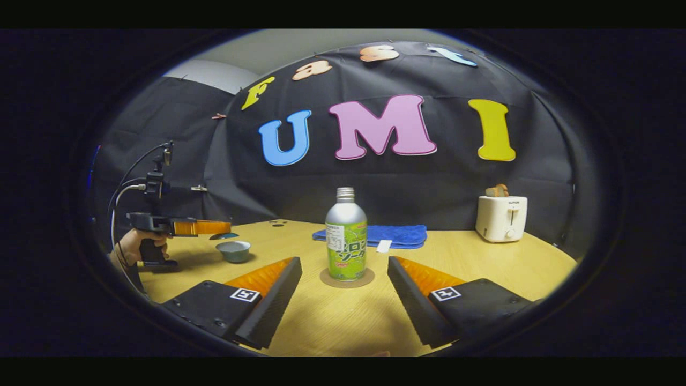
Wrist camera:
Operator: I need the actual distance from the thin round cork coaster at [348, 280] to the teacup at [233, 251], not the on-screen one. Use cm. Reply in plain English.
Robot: Just about 24.6 cm.
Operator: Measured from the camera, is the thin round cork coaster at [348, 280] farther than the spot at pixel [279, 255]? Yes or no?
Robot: no
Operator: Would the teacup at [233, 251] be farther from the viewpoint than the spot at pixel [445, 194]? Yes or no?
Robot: no
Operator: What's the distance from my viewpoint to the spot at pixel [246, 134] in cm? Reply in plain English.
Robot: I'd estimate 65.8 cm.
